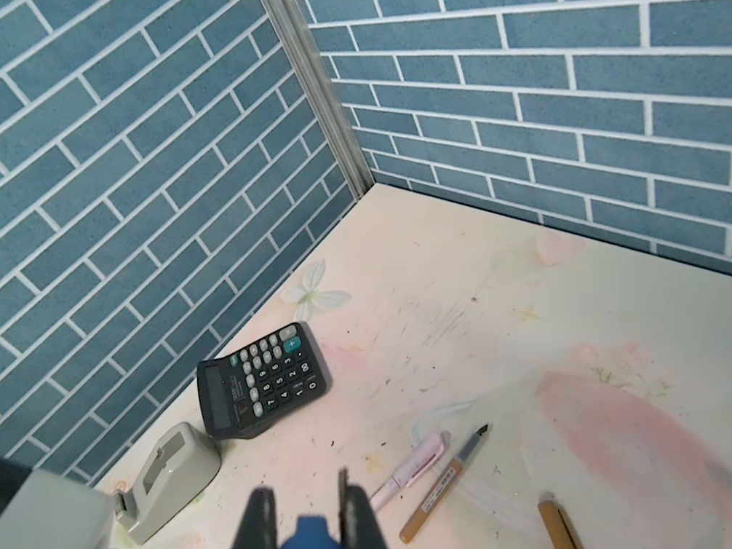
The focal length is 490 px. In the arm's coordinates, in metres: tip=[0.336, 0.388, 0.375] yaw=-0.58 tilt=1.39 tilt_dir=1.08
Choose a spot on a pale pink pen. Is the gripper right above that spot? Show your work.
Pale pink pen: pixel (433, 446)
Spot straight below the gripper: below the picture
Offset right in the picture ≈ -0.026 m
Offset up in the picture ≈ 0.206 m
Picture right, in the arm's axes = (cos(yaw), sin(yaw)) = (cos(-0.58), sin(-0.58)) = (0.836, -0.548)
Picture up, in the arm's axes = (-sin(yaw), cos(yaw)) = (0.548, 0.836)
Move = offset right · picture right + offset up · picture up = -0.026 · (0.836, -0.548) + 0.206 · (0.548, 0.836) = (0.091, 0.186) m
Target = tip + move = (0.336, 0.388) + (0.091, 0.186) = (0.427, 0.574) m
Distance to move = √(0.091² + 0.186²) = 0.207 m
Lined up (within 0.02 m)? 0.207 ≥ 0.02, so no
